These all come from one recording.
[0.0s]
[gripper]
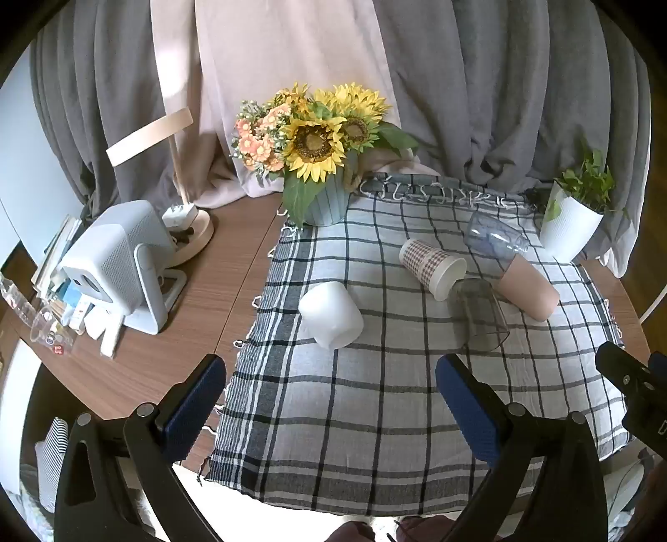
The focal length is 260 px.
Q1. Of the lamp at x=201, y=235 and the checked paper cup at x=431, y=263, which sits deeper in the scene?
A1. the lamp

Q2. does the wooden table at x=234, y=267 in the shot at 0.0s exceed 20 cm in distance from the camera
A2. yep

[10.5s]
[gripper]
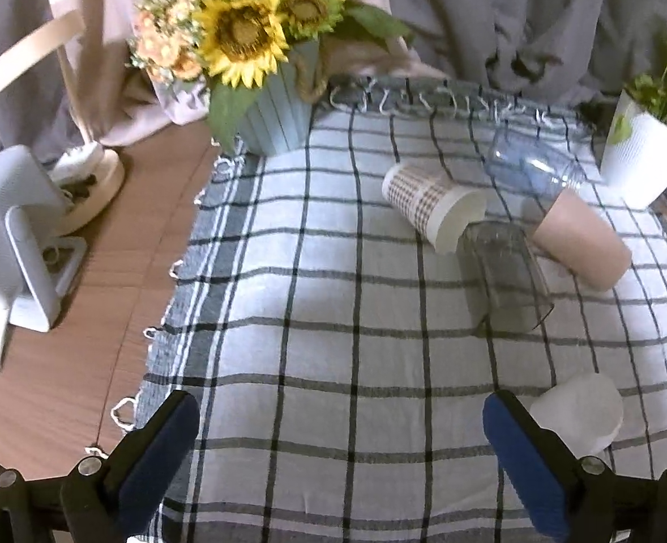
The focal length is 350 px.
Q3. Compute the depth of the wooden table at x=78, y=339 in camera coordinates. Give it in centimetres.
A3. 31.1 cm

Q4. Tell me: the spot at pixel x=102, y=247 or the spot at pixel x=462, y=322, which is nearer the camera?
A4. the spot at pixel x=462, y=322

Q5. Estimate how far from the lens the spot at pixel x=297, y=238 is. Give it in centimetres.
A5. 36.4 cm

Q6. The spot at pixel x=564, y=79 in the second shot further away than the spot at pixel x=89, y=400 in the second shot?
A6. yep

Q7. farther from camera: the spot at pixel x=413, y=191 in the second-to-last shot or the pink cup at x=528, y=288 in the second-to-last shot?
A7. the spot at pixel x=413, y=191 in the second-to-last shot

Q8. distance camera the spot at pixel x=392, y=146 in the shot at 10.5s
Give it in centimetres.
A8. 45.8 cm

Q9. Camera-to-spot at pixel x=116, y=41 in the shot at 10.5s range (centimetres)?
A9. 43.0 cm

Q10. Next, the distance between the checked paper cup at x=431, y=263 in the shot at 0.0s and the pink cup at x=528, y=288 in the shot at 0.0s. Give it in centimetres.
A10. 16.6 cm

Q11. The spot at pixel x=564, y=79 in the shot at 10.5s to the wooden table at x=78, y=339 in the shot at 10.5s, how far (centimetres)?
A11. 76.3 cm

